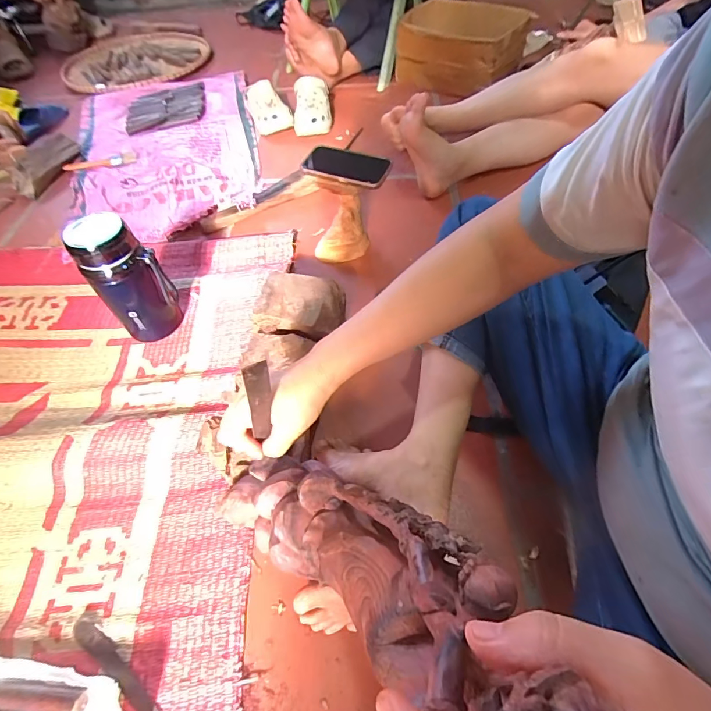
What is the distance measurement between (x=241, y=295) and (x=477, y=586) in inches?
25.60

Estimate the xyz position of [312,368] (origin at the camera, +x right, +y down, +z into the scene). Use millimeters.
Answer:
(-40, 12, 375)

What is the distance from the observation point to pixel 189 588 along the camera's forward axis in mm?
496

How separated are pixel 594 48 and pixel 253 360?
952 mm

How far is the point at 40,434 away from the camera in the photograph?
0.585 m

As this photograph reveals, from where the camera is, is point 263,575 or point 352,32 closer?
point 263,575

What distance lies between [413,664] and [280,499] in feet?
0.821

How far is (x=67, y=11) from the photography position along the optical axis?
1302 millimetres

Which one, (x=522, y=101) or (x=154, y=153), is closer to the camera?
(x=522, y=101)

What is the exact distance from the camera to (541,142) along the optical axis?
0.936 meters

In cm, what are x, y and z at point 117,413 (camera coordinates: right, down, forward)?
(-37.0, 9.1, 62.8)

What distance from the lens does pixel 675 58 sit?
0.205 m

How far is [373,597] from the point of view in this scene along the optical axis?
0.270 metres

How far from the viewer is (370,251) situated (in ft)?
2.702

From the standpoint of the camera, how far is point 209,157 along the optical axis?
3.369 ft

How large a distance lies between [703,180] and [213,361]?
649 millimetres

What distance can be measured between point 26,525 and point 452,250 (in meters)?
0.641

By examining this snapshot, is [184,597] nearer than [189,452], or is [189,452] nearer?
[184,597]

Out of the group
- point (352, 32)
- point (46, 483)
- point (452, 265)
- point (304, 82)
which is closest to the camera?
point (452, 265)

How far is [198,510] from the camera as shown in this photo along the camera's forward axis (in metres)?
0.549

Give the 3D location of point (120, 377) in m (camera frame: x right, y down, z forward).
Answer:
(-0.389, 0.036, 0.671)

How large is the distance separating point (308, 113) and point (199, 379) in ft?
2.525

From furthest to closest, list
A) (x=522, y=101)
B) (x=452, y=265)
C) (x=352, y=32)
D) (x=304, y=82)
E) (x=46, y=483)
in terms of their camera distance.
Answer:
(x=352, y=32)
(x=304, y=82)
(x=522, y=101)
(x=46, y=483)
(x=452, y=265)
